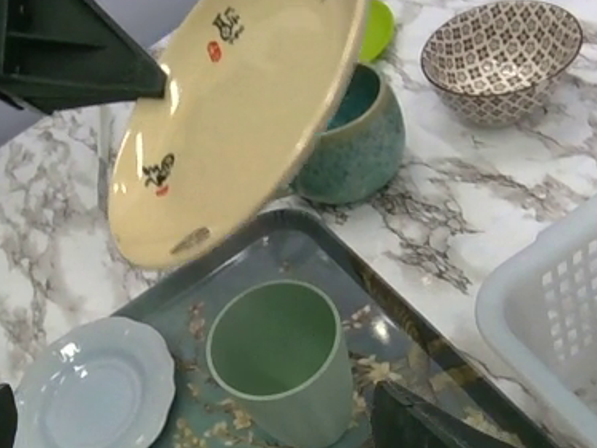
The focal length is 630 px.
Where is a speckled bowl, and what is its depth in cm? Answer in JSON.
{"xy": [494, 62], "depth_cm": 53.9}
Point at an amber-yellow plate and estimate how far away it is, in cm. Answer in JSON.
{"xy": [260, 59], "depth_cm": 26.5}
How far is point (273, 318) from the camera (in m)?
0.390
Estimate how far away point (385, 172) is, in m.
0.505
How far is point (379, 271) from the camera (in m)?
0.489
